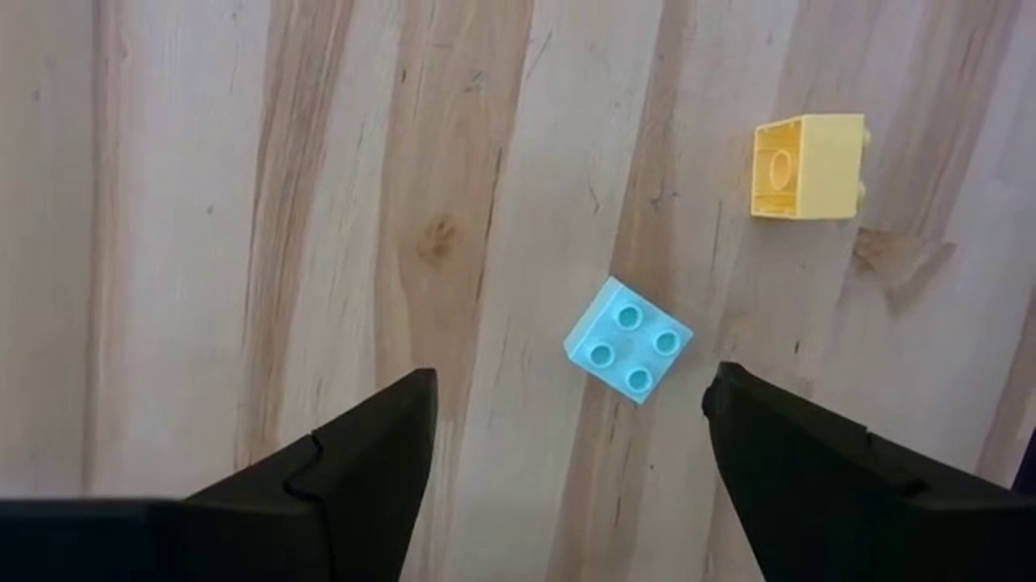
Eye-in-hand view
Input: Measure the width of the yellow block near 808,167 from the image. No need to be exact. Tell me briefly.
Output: 4 centimeters, roughly.
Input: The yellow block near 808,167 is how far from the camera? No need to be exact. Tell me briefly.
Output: 16 centimeters or so.
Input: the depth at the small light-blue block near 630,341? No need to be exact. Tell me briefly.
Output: Close to 18 centimeters.
